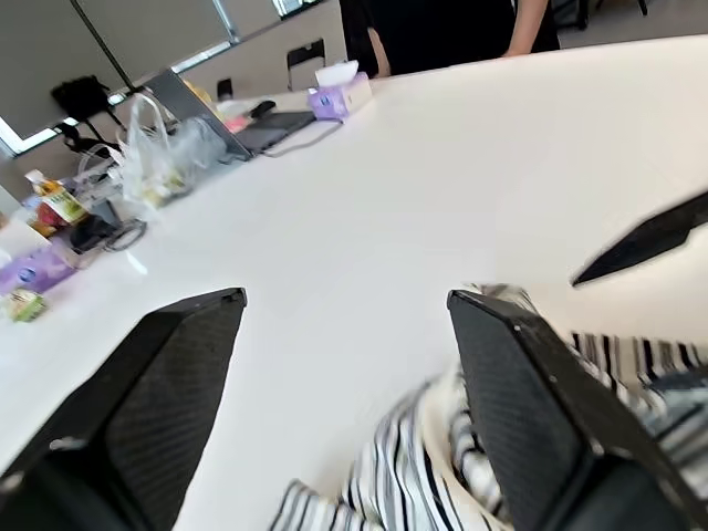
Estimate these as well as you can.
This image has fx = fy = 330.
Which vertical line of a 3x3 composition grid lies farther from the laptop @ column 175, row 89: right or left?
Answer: right
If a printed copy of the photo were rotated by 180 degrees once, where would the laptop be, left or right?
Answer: right
